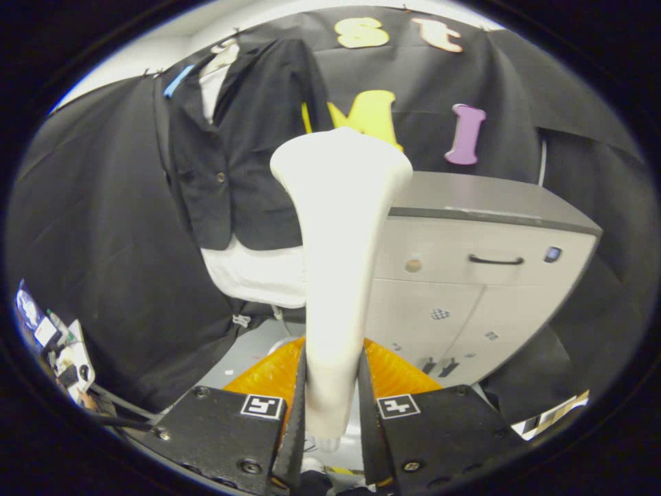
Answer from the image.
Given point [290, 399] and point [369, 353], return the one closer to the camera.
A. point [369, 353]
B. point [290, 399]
B
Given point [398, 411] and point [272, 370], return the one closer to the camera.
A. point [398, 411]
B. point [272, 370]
A
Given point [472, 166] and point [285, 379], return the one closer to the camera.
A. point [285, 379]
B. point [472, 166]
A
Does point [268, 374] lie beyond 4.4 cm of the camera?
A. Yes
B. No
A
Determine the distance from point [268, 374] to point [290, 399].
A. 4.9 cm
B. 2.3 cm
B
